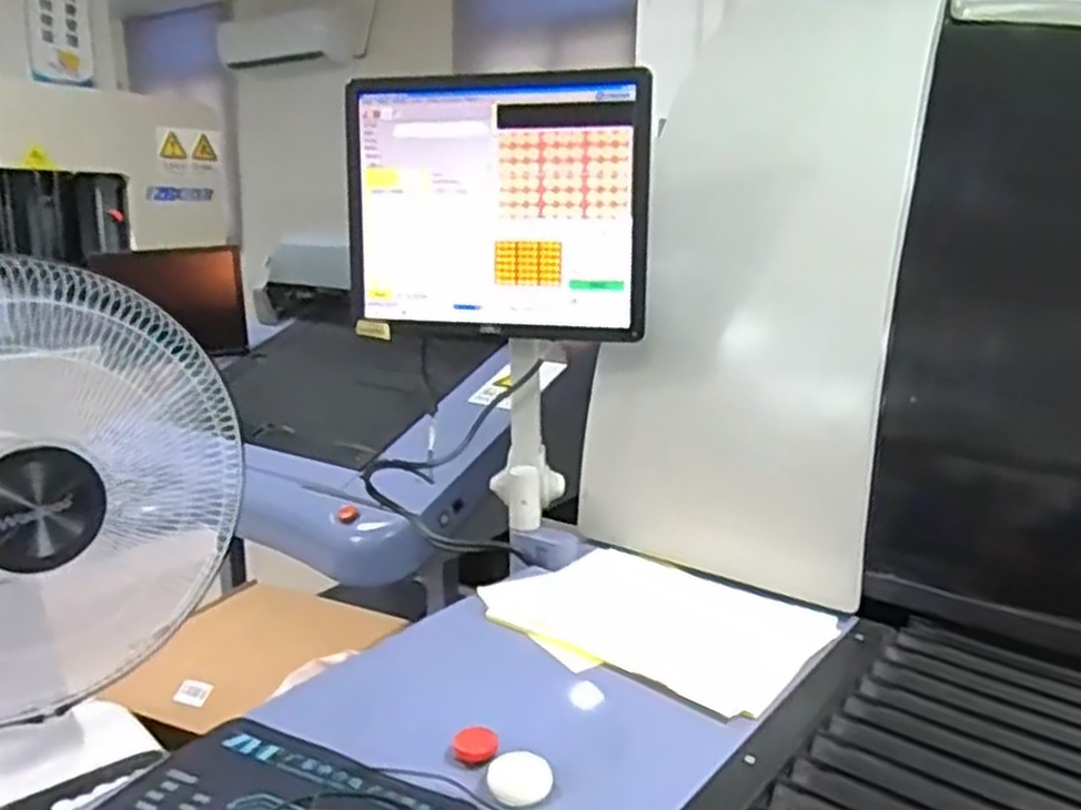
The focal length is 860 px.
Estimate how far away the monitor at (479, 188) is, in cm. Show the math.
Endpoints: (348, 203), (648, 203)
True size ~ 36.2 cm
Apparent size = 648 - 348 = 300 px
Distance from the camera = focal length * true size / apparent size = 860 * 36.2 / 300 = 103.8 cm
